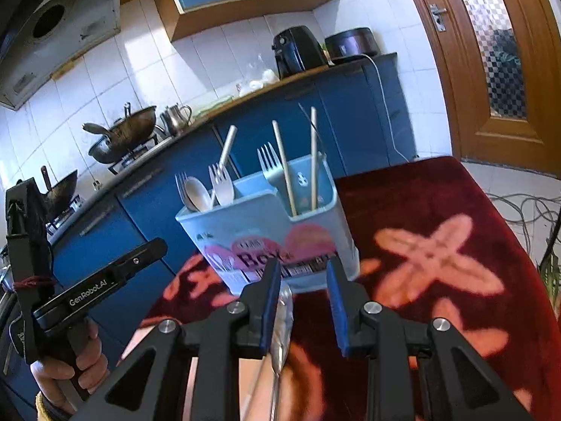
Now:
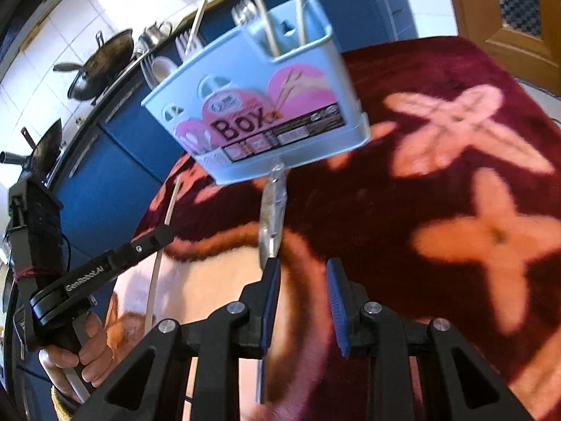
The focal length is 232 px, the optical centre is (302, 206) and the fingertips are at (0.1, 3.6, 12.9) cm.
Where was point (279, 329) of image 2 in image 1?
[284, 408]
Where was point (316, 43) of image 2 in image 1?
[325, 210]
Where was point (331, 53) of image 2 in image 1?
[335, 215]
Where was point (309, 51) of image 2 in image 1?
[319, 215]
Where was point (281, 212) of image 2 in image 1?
[289, 330]
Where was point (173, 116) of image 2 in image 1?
[203, 238]
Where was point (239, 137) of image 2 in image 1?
[258, 266]
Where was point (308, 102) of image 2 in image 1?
[314, 250]
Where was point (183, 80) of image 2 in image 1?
[218, 217]
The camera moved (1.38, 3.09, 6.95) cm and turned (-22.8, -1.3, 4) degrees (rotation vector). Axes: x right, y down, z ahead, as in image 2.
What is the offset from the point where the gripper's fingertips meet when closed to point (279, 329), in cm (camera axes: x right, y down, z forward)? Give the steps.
In image 1: (284, 408)
Lens distortion: too large to triangulate
Depth by eye ~ 13.5 cm
Right of the camera ~ -1.5 cm
Down from the camera ~ 8.0 cm
Offset = (right, down, depth) - fingertips = (-1.5, 8.0, 13.5) - (0.1, 3.6, 12.9) = (-1.6, 4.4, 0.6) cm
Would the fingertips close on that exact spot? no
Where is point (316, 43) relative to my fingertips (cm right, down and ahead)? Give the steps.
In image 1: (325, 210)
Lens distortion: too large to triangulate
Depth by eye ~ 13.3 cm
Right of the camera ~ 1.0 cm
Down from the camera ~ -11.3 cm
Offset = (right, down, depth) - fingertips = (1.0, -11.3, 13.3) - (0.1, 3.6, 12.9) = (0.9, -14.9, 0.4) cm
Would the fingertips close on that exact spot? no
